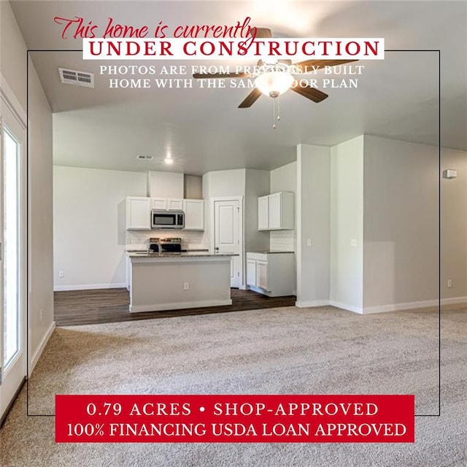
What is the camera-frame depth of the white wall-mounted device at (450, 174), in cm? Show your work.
Edge pixels: (442, 174), (457, 174)
Actual size parallel to the image plane ≈ 24.7 cm
Size in pixels = 457 - 442 = 15 px
Focal length ≈ 320 px
Depth = focal length · actual size / size in pixels = 320 · 24.7 / 15 = 526.9 cm
